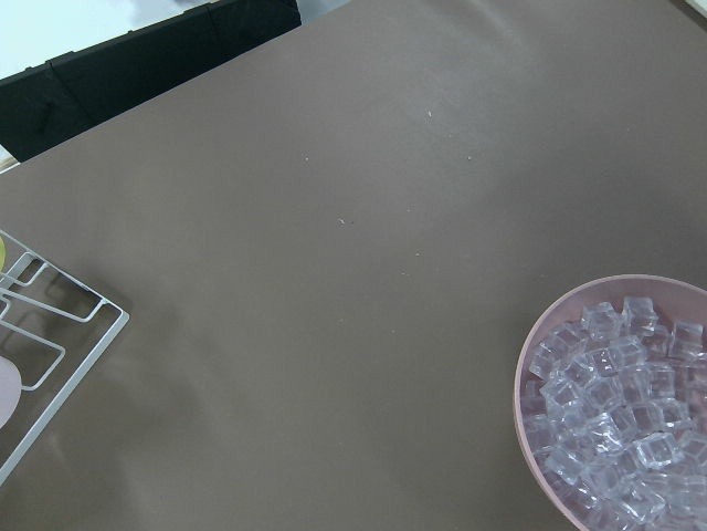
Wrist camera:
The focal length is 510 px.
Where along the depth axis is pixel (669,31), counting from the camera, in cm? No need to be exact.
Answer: 61 centimeters.
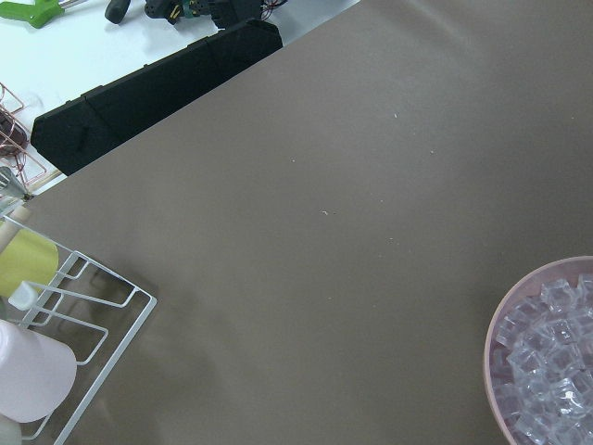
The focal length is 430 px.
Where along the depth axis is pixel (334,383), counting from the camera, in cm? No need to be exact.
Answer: 44 centimeters.
